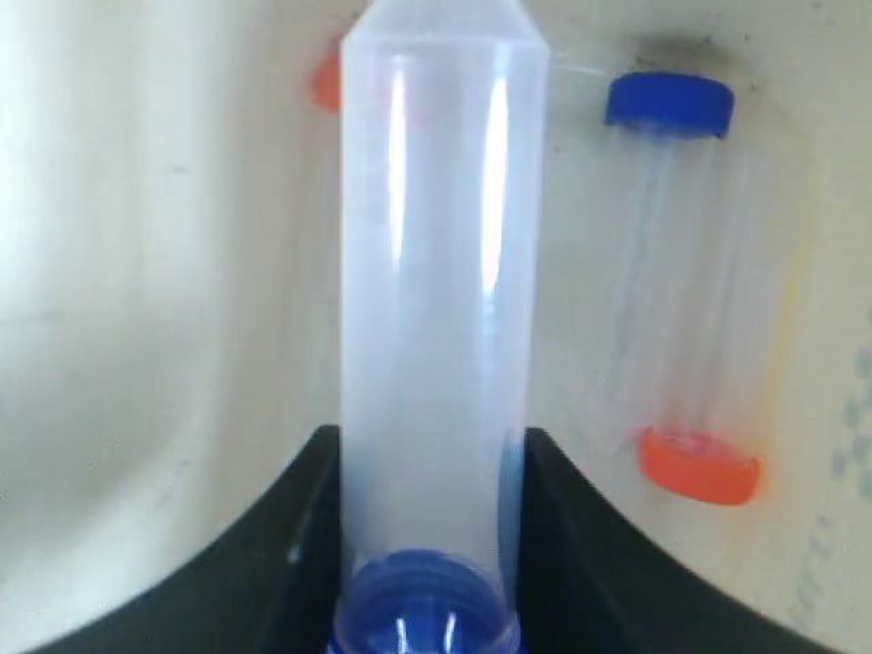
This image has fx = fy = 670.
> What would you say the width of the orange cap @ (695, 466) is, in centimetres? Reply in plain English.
The orange cap @ (695, 466) is roughly 2.1 cm across.
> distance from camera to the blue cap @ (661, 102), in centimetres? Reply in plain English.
The blue cap @ (661, 102) appears at a camera distance of 19.0 cm.
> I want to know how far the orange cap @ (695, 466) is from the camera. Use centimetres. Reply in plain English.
Relative to the camera, the orange cap @ (695, 466) sits at a depth of 20.4 cm.
